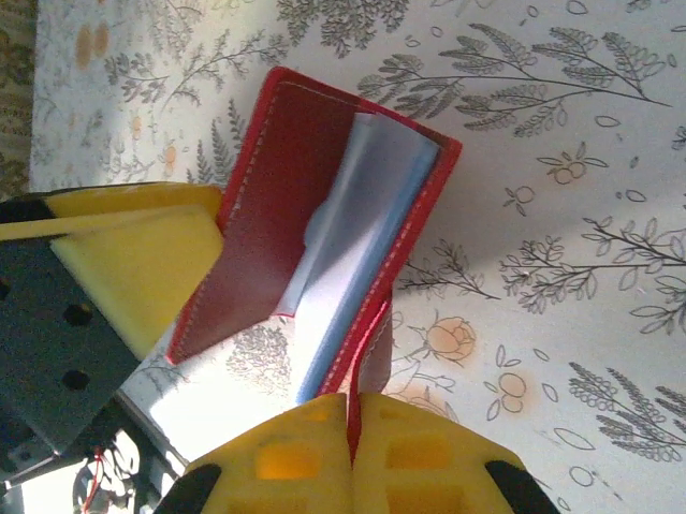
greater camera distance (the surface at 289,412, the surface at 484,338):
the surface at 484,338
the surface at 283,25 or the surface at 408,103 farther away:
the surface at 283,25
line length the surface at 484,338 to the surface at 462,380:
19 mm
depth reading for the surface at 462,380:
153 mm
